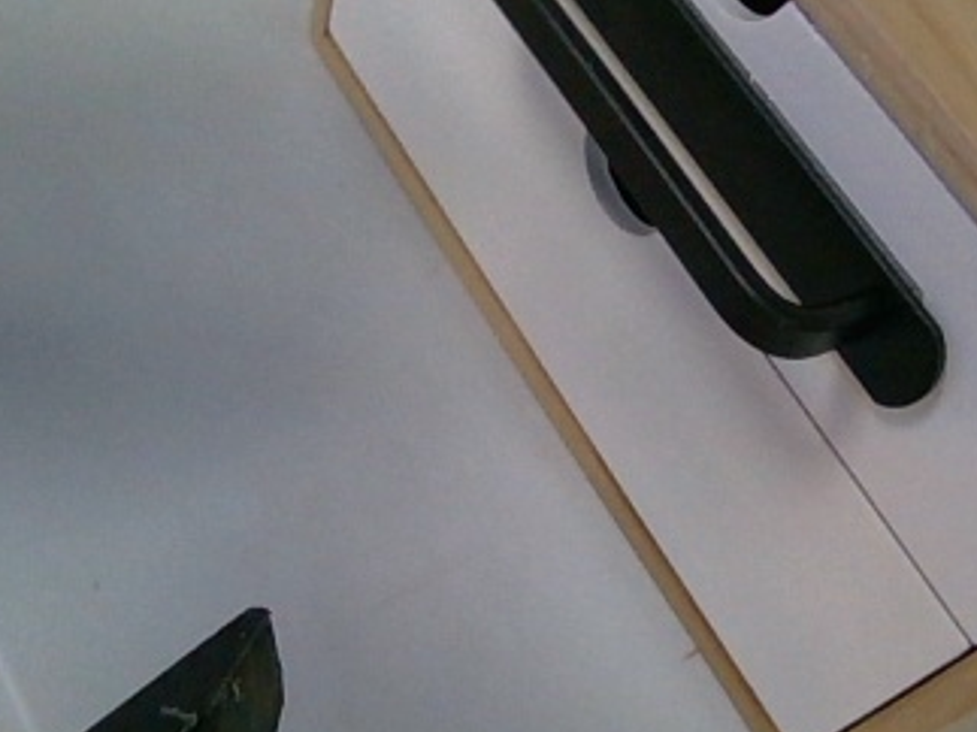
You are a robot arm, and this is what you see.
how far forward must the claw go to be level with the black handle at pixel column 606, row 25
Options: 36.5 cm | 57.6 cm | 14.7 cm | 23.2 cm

23.2 cm

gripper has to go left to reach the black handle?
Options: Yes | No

Yes

